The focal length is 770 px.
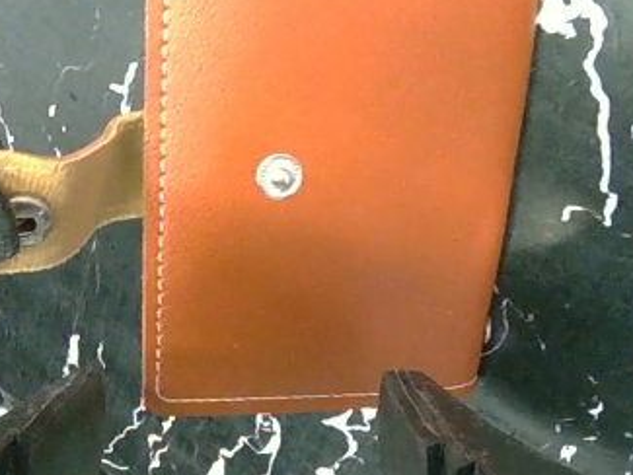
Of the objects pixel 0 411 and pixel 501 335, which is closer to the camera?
pixel 501 335

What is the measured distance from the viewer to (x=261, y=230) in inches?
5.91

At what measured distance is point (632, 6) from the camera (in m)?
0.16

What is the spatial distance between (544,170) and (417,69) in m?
0.04

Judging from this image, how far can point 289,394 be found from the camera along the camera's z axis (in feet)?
0.54

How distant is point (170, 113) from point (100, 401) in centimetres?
5.5

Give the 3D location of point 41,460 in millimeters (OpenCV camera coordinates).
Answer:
(-37, 30, 100)

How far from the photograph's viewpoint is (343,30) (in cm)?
14.4

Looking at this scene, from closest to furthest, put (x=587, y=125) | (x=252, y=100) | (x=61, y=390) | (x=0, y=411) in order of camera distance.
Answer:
1. (x=61, y=390)
2. (x=252, y=100)
3. (x=587, y=125)
4. (x=0, y=411)

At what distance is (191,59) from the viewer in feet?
0.45

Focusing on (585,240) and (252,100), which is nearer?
(252,100)

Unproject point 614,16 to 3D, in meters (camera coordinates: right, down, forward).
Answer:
(0.059, -0.044, 0.158)

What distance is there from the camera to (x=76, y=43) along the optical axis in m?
0.23

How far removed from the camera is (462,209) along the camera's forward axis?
0.16 m

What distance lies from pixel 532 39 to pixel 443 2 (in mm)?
24

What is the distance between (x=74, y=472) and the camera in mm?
119

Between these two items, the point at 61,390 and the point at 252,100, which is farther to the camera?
the point at 252,100

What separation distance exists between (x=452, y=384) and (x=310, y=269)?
0.155ft

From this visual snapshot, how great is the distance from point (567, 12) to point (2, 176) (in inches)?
4.55

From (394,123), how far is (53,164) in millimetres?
66

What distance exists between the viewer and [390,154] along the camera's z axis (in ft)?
0.50

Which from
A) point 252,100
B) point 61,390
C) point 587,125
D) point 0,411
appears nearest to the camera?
point 61,390

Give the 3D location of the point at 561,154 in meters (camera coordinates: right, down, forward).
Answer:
(0.053, -0.018, 0.168)
